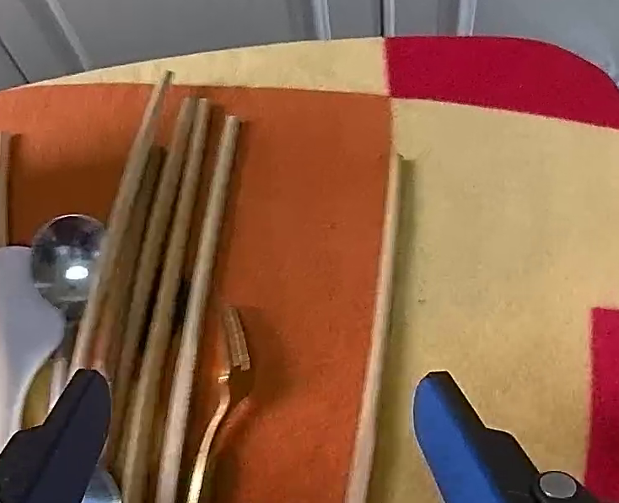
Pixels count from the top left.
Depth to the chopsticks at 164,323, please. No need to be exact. 19 cm
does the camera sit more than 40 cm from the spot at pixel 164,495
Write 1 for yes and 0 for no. 0
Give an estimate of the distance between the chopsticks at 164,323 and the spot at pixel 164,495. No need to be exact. 7 cm
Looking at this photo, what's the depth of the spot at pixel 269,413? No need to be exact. 18 cm
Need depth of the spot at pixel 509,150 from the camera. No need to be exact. 22 cm
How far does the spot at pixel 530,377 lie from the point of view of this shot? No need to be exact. 17 cm
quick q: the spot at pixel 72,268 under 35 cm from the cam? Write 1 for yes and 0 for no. 1
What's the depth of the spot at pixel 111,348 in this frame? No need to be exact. 18 cm
